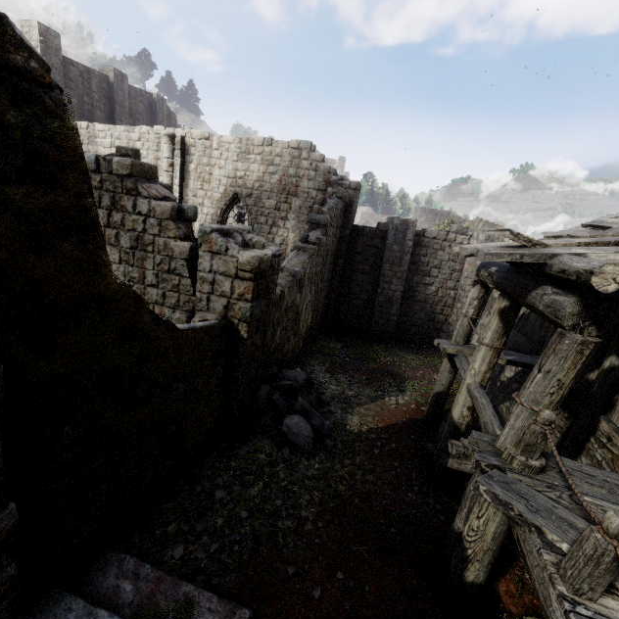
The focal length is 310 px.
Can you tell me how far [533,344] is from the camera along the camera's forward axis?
890cm

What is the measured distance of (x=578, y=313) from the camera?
12.4 ft

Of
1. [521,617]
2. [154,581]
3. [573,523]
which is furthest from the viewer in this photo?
[521,617]

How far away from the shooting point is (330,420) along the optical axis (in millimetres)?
8814

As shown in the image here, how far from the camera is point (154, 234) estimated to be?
7269 mm

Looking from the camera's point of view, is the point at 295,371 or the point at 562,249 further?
the point at 295,371

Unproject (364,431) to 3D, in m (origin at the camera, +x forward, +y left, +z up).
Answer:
(8.56, -1.51, -3.33)

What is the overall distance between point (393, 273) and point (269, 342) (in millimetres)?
9544

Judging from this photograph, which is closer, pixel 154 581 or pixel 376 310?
pixel 154 581

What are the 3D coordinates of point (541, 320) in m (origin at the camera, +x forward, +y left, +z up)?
(8.94, -6.59, -0.32)

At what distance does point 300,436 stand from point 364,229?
11.7 m

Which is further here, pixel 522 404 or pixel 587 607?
pixel 522 404

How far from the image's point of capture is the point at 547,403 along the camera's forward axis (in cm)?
392

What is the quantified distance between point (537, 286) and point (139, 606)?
694 centimetres

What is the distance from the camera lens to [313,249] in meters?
11.7

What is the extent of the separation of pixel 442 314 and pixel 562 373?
1395 cm

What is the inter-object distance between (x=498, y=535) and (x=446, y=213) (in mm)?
66190

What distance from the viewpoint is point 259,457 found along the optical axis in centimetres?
693

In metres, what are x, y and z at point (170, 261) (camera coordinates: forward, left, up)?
(7.30, 3.23, 1.11)

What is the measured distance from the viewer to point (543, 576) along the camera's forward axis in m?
2.81

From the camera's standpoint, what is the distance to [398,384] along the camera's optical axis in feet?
38.5

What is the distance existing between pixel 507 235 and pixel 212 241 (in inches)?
207

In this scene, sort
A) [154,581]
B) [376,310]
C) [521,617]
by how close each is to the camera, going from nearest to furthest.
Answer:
[154,581], [521,617], [376,310]
